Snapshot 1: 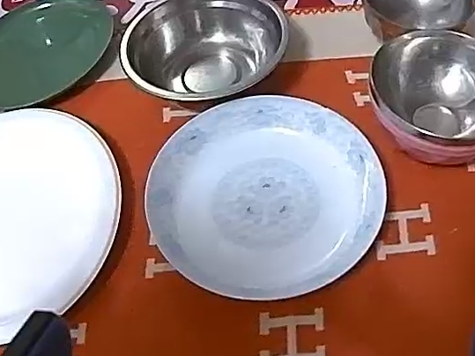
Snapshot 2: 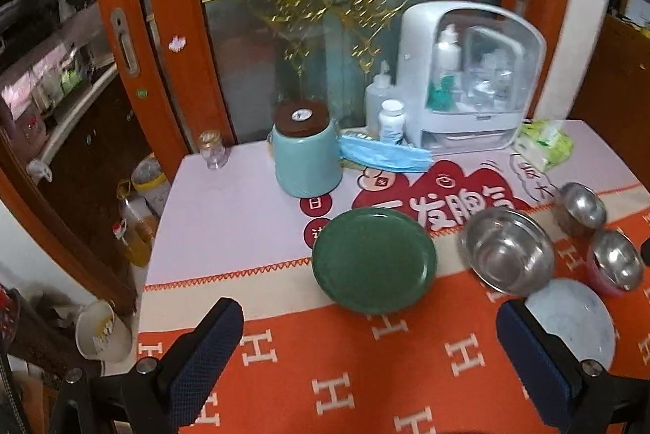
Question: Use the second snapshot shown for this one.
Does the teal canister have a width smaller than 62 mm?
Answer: No.

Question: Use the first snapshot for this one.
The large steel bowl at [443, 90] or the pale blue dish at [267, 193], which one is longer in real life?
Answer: The pale blue dish.

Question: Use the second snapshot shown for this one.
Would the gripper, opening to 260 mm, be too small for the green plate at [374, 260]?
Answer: No.

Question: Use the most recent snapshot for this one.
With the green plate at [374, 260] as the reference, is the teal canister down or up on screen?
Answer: Up.

